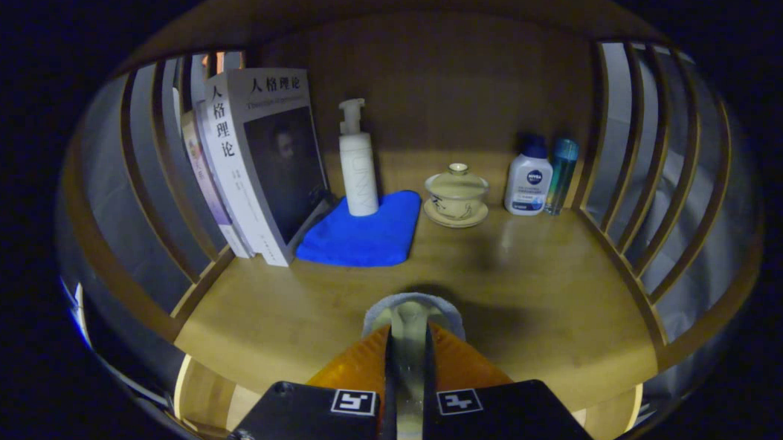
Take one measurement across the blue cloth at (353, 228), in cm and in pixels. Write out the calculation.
Real span ≈ 12.8 cm
Edge pixels: (311, 228), (414, 228)
Apparent span = 414 - 311 = 103 px
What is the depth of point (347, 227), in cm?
29.3
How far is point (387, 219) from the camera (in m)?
0.307
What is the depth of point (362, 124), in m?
0.299
